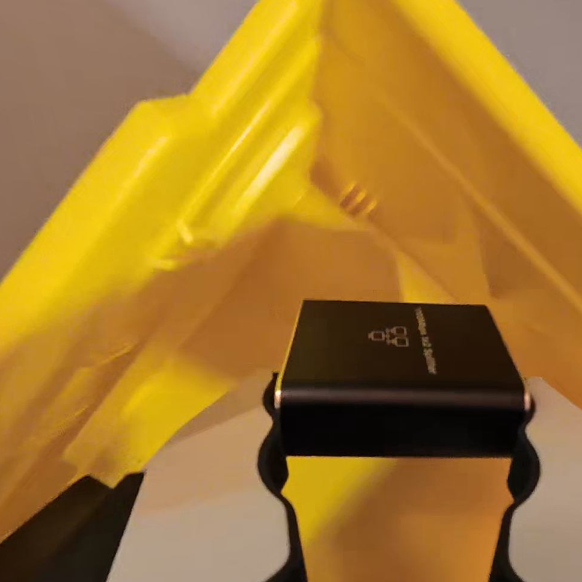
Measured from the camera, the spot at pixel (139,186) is 3.0 inches away.
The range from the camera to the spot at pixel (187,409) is 7.0 inches.
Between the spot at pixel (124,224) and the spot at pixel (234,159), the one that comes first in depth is the spot at pixel (124,224).
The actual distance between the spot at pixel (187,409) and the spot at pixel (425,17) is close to 5.6 inches.
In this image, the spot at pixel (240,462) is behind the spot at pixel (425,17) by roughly 0.9 inches.
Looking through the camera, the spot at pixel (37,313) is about 3.0 inches away.
